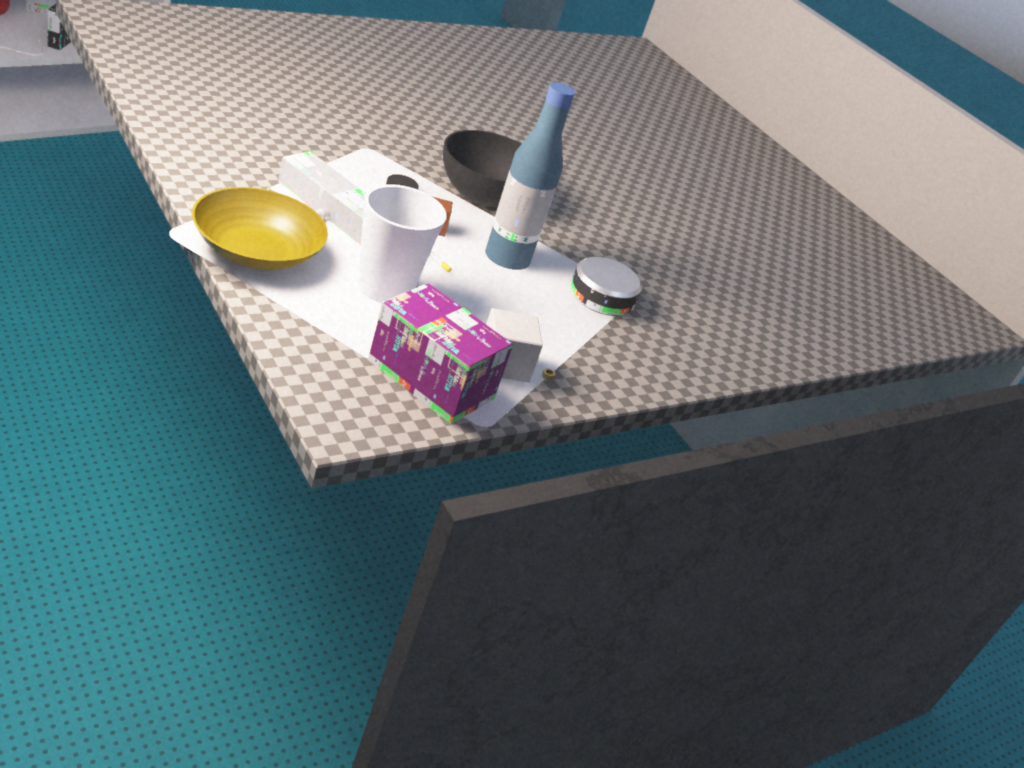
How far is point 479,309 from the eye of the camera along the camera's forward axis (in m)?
1.272

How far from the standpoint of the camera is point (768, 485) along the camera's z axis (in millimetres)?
983

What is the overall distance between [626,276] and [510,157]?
28.4cm

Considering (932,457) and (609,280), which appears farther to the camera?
(609,280)

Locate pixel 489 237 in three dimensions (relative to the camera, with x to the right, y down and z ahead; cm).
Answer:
(-2.8, -18.3, 136.5)

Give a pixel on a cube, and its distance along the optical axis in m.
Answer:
(521,340), 1.151 m

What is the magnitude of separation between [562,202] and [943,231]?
0.626 metres

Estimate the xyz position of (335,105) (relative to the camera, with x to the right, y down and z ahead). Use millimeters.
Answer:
(-256, -404, 1583)

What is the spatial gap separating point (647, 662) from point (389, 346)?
0.415 meters

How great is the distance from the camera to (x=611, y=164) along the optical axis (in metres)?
1.693

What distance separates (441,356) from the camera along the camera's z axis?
106.9 centimetres

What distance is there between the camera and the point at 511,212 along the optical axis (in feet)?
4.325

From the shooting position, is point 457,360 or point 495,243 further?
point 495,243

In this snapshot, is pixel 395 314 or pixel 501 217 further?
pixel 501 217

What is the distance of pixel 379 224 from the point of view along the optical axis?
1158 millimetres

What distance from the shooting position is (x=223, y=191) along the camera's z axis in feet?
4.093

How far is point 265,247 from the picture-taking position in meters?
1.240

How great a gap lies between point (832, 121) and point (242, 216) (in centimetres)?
107.6
